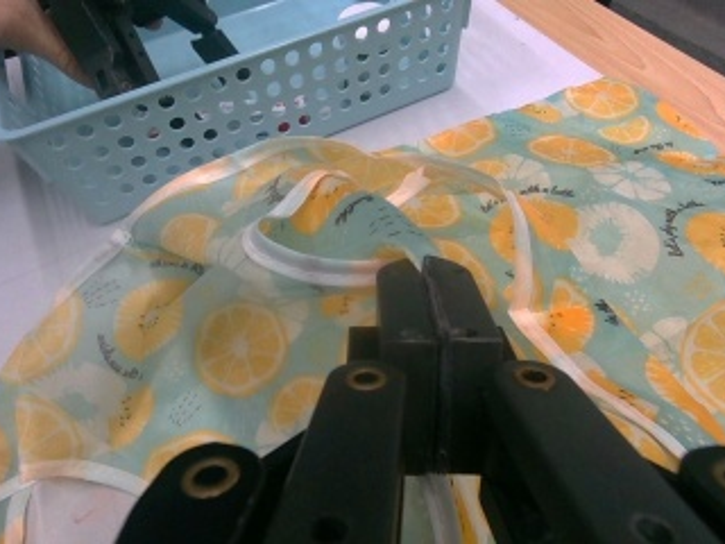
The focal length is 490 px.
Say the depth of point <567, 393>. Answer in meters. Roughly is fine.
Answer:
It's roughly 0.07 m from the lens.
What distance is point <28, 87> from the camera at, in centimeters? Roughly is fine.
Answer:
About 33 cm.
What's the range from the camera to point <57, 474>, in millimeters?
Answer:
213 mm from the camera.
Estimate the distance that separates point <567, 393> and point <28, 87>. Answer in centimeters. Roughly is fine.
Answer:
Looks like 39 cm.
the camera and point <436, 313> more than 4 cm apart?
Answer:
yes
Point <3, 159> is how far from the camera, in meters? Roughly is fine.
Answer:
0.36 m, roughly.
